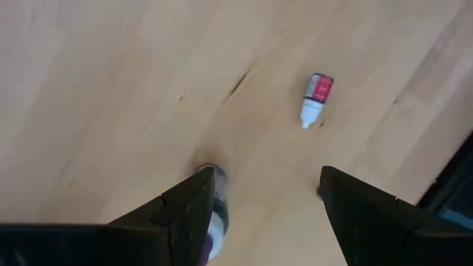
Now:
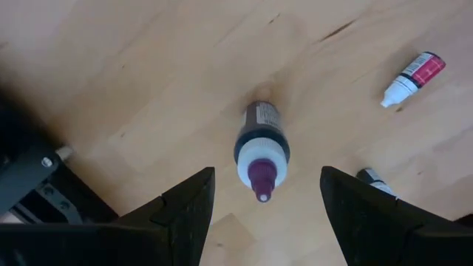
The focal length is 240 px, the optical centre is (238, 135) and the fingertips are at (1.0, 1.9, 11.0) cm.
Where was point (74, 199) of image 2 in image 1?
out of view
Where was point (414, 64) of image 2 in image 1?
[310, 87]
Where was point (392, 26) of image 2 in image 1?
[279, 64]
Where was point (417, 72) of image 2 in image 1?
[314, 92]
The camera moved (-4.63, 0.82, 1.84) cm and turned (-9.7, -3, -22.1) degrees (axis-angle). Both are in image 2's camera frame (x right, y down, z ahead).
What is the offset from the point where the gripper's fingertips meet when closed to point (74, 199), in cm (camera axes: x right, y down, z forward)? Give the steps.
Match in image 1: out of view, so can't triangulate
Depth by eye ≈ 23.4 cm
Right of the camera ≈ -16.3 cm
Down from the camera ≈ 6.4 cm
Offset = (right, down, depth) - fingertips = (-16.3, 6.4, 23.4) - (1.0, 1.9, 11.0) = (-17.3, 4.5, 12.4) cm
Between the fingers? no
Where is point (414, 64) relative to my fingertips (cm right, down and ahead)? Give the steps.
Match in image 1: (310, 87)
Lens distortion: small
Without the rotation = (310, 87) rotated by (9.7, 3, 22.1) degrees = (348, 78)
Shift in x = 348 - 414 = -66 px
Pixels from centre = 348 - 238 = 110 px
Depth = (focal length × move right - pixels from centre × move ahead) / shift = (240 × (-4.63) - 110 × 1.84) / (-66) = (-1111.2 - 202.4) / (-66) = -1313.6 / (-66) = 19.9 cm
Right of the camera ≈ 14.9 cm
Down from the camera ≈ -5.9 cm
Offset = (right, down, depth) - fingertips = (14.9, -5.9, 19.9) - (1.0, 1.9, 11.0) = (13.9, -7.8, 8.9) cm
Between the fingers? no
